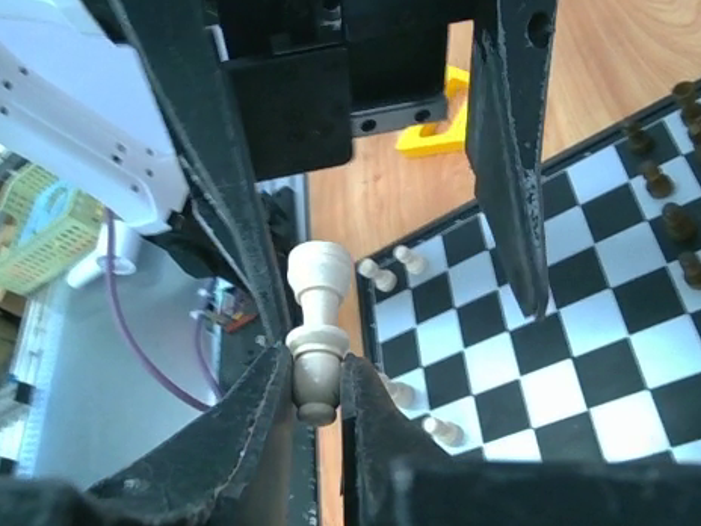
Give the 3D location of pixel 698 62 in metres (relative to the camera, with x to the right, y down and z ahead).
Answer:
(0.251, -0.144, 0.471)

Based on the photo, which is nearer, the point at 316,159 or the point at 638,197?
the point at 316,159

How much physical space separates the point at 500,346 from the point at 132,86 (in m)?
0.388

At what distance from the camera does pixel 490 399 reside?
0.431 m

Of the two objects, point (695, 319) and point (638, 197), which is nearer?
point (695, 319)

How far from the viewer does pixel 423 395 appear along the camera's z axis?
46.5 centimetres

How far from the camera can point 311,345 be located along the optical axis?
0.141m

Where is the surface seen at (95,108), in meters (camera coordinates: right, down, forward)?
(-0.213, -0.129, 0.544)

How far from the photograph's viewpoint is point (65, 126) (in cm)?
49.5

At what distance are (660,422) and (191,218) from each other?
0.396 m

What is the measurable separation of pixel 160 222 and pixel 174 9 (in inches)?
15.93

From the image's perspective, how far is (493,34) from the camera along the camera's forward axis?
182 mm

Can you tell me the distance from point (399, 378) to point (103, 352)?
19.50 inches

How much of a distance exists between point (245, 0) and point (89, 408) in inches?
28.00

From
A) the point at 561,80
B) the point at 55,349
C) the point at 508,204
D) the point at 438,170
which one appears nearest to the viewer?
the point at 508,204

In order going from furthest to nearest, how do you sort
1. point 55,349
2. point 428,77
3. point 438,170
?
point 55,349 > point 438,170 > point 428,77

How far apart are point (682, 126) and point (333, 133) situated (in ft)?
1.020

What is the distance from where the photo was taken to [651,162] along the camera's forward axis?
423mm

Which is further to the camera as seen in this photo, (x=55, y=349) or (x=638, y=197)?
(x=55, y=349)

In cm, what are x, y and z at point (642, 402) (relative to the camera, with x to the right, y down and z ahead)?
(16.7, 8.0, 36.8)

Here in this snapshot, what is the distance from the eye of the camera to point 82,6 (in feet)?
0.990

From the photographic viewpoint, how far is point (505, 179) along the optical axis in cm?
19.2

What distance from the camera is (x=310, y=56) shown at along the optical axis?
0.661 feet
